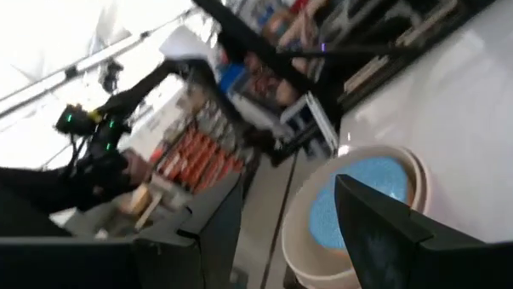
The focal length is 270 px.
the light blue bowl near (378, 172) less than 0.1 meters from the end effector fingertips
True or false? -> false
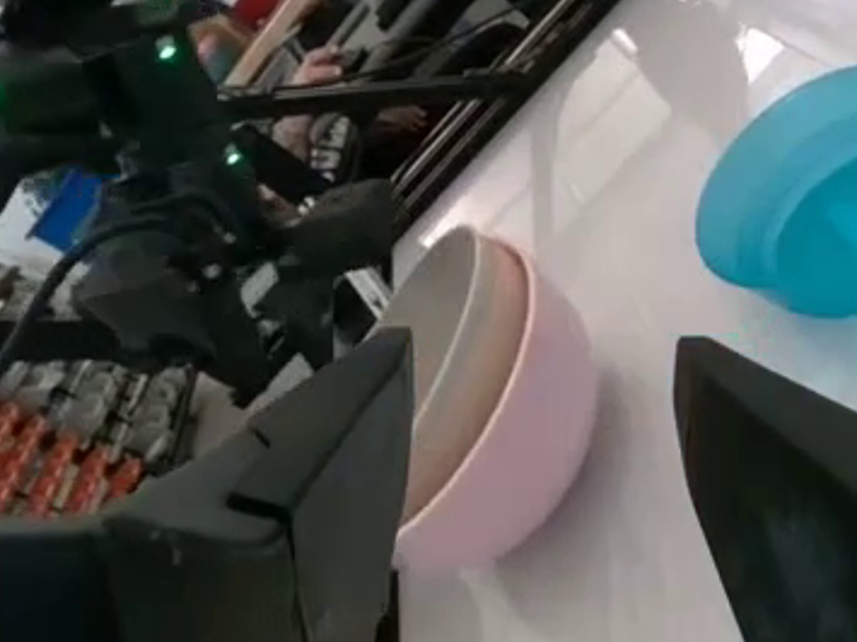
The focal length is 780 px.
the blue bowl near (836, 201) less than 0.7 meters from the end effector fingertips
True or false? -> true
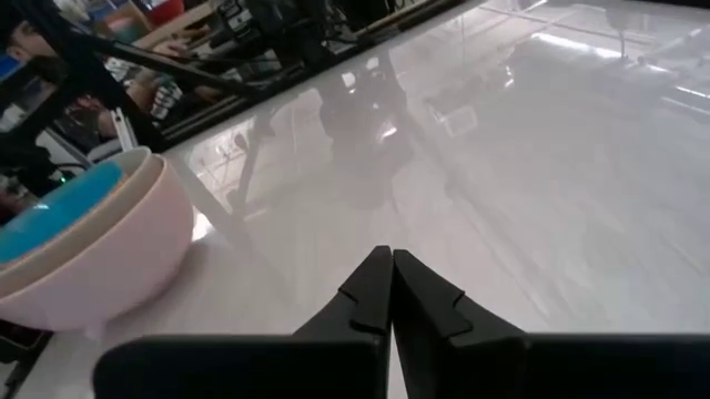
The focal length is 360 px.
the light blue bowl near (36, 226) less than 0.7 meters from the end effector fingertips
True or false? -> true
